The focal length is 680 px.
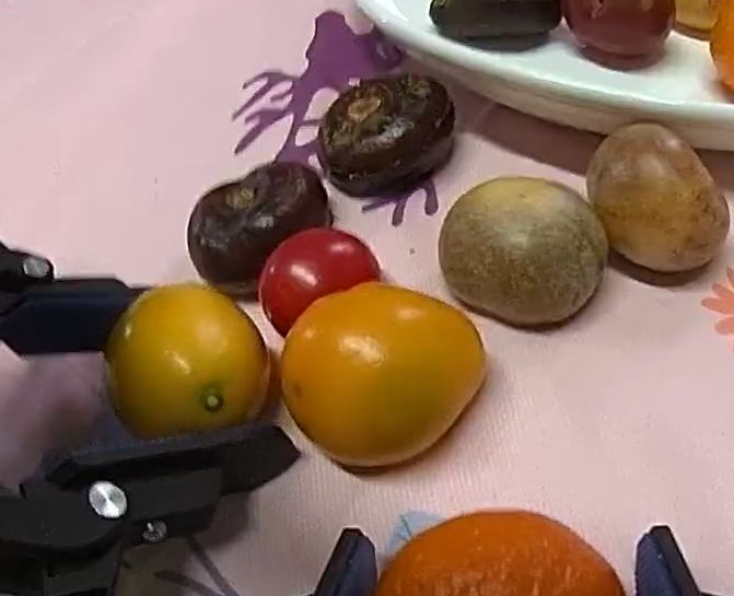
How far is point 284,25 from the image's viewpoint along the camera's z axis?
283 millimetres

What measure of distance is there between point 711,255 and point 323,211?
0.345ft

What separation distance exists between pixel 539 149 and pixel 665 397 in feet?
0.314

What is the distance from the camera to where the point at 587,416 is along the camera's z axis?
0.476ft

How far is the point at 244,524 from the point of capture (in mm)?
145

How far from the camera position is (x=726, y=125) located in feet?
0.518

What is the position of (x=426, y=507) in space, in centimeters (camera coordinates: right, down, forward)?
(1.2, 4.5, 13.9)

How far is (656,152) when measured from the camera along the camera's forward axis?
0.502 ft

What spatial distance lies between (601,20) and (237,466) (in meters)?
0.184

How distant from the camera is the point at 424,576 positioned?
0.099 meters

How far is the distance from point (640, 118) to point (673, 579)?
0.417 feet

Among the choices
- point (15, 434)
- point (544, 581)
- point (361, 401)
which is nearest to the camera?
point (544, 581)

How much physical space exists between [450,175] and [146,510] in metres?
0.134

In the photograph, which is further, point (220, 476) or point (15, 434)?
point (15, 434)

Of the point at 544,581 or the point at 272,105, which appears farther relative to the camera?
the point at 272,105

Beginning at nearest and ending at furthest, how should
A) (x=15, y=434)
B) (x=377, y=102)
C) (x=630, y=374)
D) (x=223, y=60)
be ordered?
(x=630, y=374) → (x=15, y=434) → (x=377, y=102) → (x=223, y=60)

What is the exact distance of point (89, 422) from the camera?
0.561 feet

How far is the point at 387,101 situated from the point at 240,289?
0.070 m

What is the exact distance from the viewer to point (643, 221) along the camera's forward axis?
0.502ft

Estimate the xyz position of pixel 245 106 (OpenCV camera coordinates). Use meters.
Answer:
(-0.048, -0.073, 0.247)

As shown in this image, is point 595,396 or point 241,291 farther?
point 241,291

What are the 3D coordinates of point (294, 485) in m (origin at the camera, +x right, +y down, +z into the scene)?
(-0.017, 0.042, 0.149)

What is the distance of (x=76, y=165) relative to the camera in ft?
0.814
